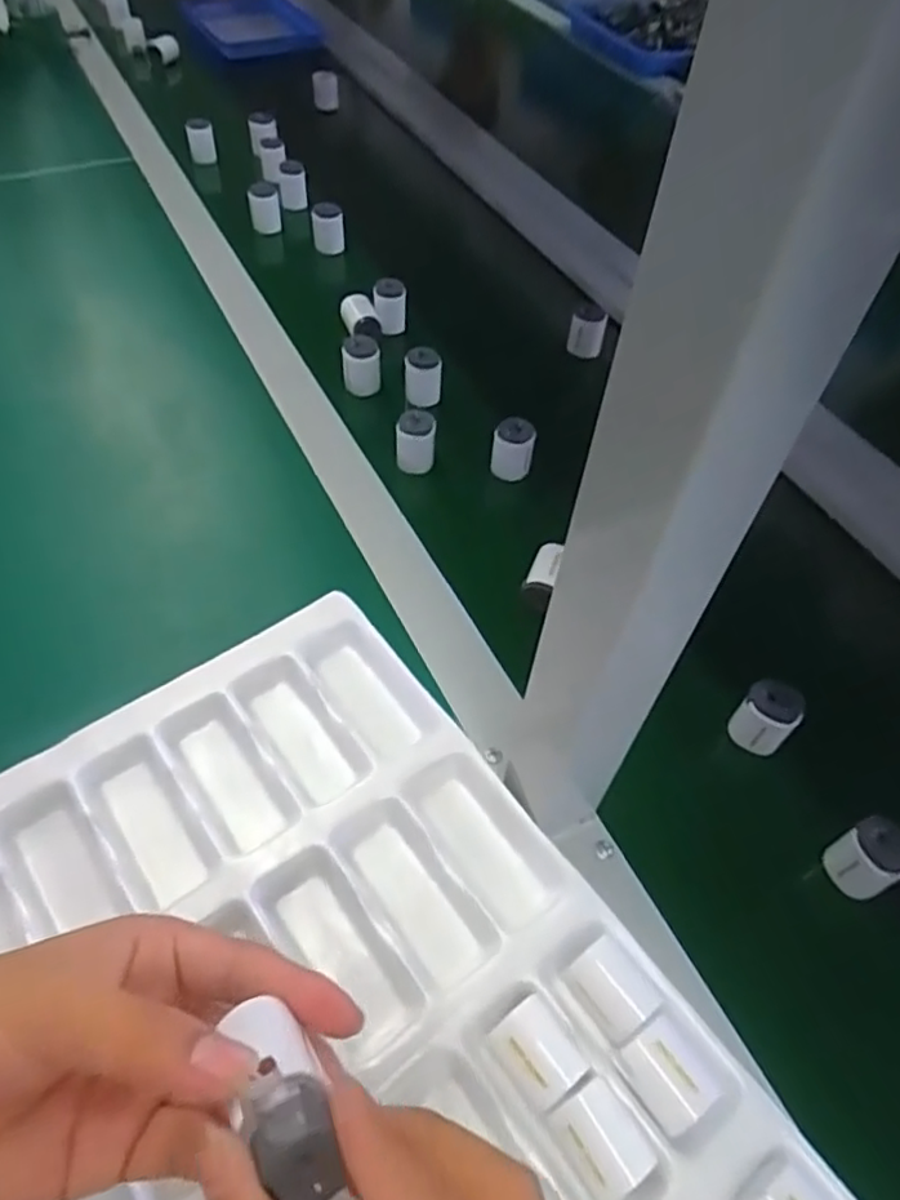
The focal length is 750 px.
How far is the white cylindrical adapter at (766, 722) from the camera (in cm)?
44.0
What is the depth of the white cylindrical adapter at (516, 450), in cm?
57.5
